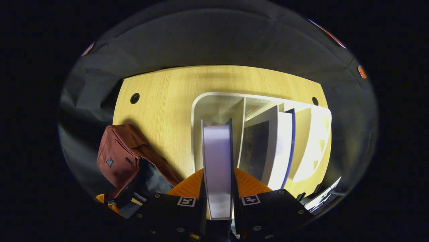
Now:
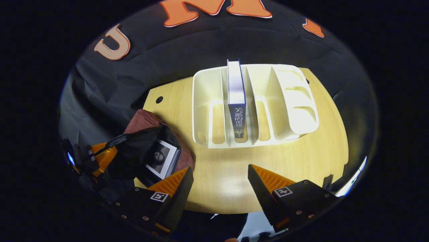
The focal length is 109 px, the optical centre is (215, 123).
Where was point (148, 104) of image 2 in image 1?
[122, 103]
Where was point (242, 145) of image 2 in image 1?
hidden
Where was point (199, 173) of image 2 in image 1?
hidden
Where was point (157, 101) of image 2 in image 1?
[131, 100]
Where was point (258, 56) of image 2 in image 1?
[282, 64]
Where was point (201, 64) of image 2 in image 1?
[200, 55]
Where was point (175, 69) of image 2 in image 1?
[158, 58]
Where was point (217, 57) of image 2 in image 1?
[230, 51]
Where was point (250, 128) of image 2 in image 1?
hidden
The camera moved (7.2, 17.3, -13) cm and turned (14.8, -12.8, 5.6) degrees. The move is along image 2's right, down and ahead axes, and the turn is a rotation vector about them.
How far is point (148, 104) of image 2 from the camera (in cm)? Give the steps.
Match in image 1: (122, 103)
Lens distortion: too large to triangulate
Depth by eye ≈ 57.9 cm
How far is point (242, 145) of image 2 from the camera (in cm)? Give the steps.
Match in image 1: hidden, so can't triangulate
Depth by eye ≈ 35.4 cm
